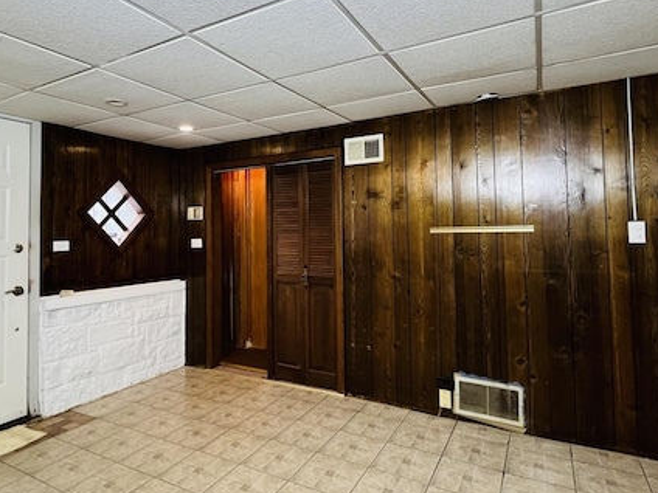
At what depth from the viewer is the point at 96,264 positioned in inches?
150

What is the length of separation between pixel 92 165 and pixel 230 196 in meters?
1.71

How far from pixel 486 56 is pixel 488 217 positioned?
1285 mm

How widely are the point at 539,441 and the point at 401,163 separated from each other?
2260mm

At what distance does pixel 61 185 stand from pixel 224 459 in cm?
264

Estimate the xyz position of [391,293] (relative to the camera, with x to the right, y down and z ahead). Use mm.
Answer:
(510, 384, 3675)

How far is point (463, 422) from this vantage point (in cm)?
345

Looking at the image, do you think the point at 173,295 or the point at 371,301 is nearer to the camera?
the point at 371,301

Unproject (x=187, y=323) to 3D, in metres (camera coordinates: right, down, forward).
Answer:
(-1.63, 0.85, 4.71)

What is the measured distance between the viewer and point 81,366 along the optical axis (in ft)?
12.0

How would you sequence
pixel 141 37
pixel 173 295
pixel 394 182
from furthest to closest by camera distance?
1. pixel 173 295
2. pixel 394 182
3. pixel 141 37

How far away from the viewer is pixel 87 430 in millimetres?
3186

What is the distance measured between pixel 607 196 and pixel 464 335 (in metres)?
1.39

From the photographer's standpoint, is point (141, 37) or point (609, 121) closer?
point (141, 37)

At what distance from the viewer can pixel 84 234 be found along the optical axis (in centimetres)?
369

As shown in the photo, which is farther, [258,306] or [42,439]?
[258,306]

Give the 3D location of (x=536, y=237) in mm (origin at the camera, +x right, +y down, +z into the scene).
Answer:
(1466, -79, 3176)

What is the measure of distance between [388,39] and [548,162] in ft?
5.46

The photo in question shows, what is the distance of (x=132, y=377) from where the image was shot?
4.12 meters

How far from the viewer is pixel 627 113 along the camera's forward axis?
2.89m

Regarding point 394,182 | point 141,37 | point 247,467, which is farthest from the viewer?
point 394,182

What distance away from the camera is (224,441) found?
10.0 ft

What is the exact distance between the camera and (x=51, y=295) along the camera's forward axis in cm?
343
